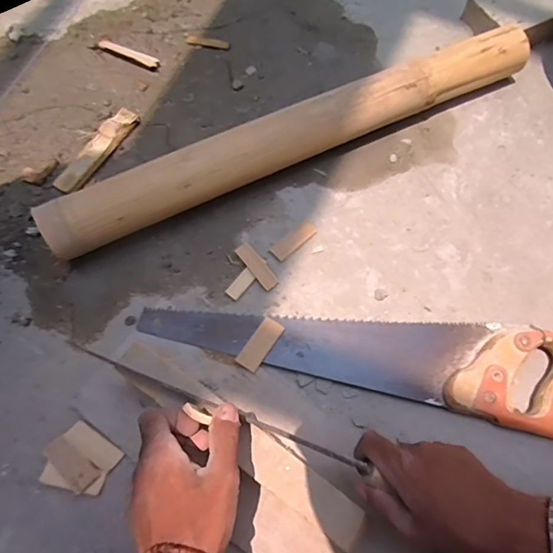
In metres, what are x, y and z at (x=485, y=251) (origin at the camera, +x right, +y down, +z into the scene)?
(0.262, -0.031, 0.587)

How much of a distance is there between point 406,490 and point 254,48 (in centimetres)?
62.8

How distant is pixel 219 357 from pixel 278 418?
9.2 centimetres

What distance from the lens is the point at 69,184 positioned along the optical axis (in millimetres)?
604

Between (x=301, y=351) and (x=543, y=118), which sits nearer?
(x=301, y=351)

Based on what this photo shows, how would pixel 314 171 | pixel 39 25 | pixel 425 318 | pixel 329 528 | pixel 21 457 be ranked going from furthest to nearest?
pixel 39 25 > pixel 314 171 > pixel 425 318 > pixel 21 457 > pixel 329 528

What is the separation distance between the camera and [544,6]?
2.230 ft

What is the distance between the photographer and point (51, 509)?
1.526 feet

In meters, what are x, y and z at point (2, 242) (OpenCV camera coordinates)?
(-0.330, -0.041, 0.572)

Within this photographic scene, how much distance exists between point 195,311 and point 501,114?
508 mm

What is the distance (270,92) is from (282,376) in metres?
0.41

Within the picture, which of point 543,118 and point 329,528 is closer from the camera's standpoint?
point 329,528

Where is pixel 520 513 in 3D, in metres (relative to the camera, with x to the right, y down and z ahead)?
(0.178, 0.173, 0.338)

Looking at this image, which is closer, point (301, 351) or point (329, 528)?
point (329, 528)

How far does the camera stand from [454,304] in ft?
1.84

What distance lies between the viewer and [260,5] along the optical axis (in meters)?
0.74

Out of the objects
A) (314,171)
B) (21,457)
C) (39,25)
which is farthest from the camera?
(39,25)

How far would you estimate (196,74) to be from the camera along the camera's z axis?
2.245 feet

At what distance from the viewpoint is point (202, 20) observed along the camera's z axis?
73.2 cm

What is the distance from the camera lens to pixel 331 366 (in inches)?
20.48

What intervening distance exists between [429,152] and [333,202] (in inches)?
6.25

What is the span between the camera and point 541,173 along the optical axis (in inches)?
24.72

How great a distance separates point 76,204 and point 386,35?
1.731 feet
